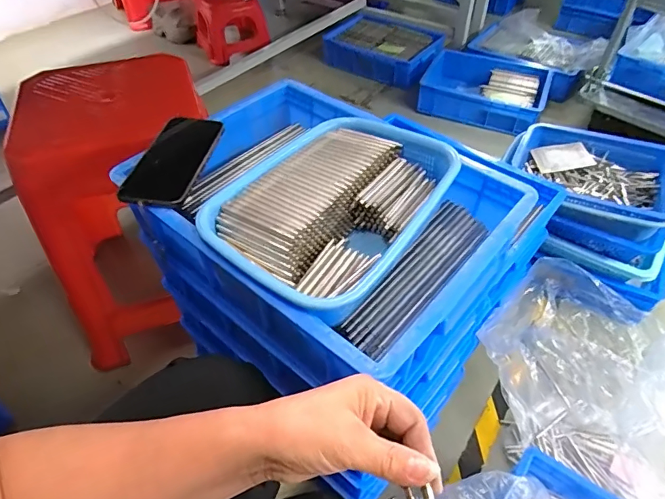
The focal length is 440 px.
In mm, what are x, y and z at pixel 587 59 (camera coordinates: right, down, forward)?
(889, -662, 1546)

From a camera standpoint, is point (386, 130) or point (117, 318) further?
point (117, 318)

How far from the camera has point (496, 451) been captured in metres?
0.80

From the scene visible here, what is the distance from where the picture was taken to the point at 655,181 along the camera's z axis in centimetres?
93.4

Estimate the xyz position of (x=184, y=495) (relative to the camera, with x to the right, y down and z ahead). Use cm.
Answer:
(-9.8, 16.3, 29.5)

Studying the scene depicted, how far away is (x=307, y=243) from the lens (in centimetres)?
47.9

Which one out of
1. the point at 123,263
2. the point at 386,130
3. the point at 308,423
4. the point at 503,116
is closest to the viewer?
the point at 308,423

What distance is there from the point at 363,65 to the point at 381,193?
1.36m

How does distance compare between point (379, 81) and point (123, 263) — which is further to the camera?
point (379, 81)

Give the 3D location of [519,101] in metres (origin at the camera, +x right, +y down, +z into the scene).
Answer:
(0.635, -0.502, 1.506)

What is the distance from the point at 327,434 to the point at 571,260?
81.8cm

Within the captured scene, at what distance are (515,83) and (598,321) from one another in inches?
38.55

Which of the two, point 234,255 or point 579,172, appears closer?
point 234,255

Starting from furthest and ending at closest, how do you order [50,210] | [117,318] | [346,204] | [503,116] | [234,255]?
1. [503,116]
2. [117,318]
3. [50,210]
4. [346,204]
5. [234,255]

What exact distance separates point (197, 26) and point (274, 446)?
1.93 meters

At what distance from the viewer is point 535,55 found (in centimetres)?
162.9

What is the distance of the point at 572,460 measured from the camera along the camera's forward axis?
2.511ft

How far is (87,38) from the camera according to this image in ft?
6.17

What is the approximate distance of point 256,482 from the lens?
307 mm

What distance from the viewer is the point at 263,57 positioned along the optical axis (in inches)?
63.51

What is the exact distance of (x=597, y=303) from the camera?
36.82 inches

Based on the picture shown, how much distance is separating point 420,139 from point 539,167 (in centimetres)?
53.9

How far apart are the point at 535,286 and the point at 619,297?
17.0 centimetres
